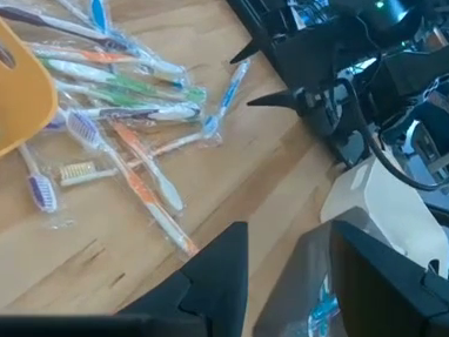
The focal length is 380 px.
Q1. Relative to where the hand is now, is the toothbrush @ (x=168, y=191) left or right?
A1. Pretty sure it's left.

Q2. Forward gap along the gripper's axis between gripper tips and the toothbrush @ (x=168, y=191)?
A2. Around 243 mm to go.

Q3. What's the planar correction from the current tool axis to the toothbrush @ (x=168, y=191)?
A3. It's 101 mm left and 95 mm down in the gripper's frame.

